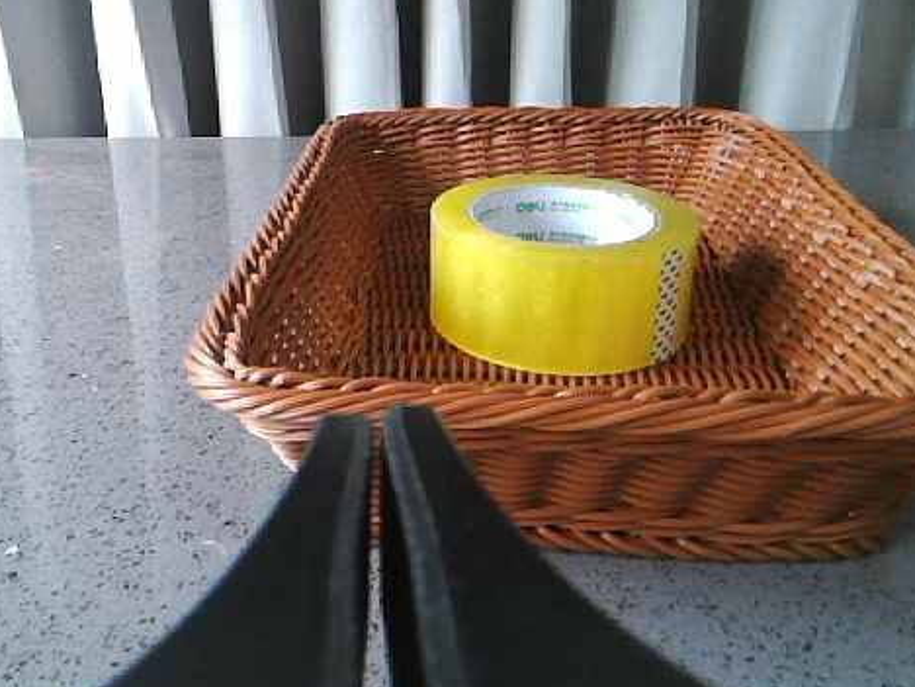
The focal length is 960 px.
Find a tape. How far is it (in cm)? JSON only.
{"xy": [562, 273], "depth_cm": 36.3}
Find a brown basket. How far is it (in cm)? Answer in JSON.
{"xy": [839, 374], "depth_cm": 34.3}
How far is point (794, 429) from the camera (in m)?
0.244
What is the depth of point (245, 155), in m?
0.732
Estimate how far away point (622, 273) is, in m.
0.362
